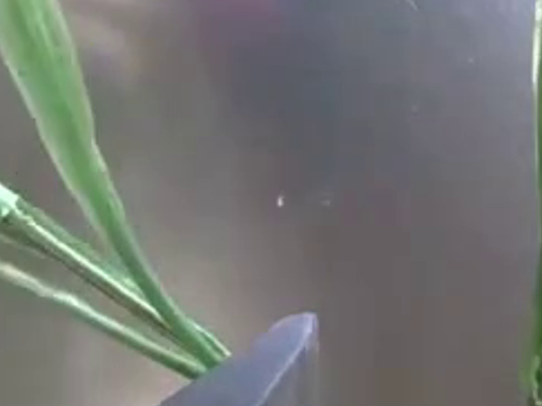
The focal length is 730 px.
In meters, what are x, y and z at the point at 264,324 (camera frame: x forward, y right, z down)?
(0.308, -0.002, 0.051)

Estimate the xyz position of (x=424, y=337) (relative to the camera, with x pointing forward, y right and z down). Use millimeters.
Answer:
(304, 66, 58)

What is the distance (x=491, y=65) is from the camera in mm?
354

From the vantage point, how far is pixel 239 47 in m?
0.358

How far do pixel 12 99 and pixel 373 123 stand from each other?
161mm

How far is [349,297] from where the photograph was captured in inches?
12.26

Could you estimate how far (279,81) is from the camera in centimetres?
35.1

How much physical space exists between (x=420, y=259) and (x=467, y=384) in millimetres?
58

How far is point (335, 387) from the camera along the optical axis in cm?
29.8

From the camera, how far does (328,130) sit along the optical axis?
1.120 feet

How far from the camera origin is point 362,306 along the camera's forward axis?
310 mm

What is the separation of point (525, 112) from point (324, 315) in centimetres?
14.2

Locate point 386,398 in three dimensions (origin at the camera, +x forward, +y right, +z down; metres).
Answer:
(0.295, 0.048, 0.081)

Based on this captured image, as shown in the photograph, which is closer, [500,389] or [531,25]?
[500,389]

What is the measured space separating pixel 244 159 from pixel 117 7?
9.9 centimetres

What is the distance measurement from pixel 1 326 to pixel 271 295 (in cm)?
10.6

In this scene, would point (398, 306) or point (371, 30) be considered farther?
point (371, 30)

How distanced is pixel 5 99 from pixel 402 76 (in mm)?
180

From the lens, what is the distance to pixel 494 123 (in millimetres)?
342

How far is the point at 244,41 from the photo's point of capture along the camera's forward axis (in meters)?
0.360
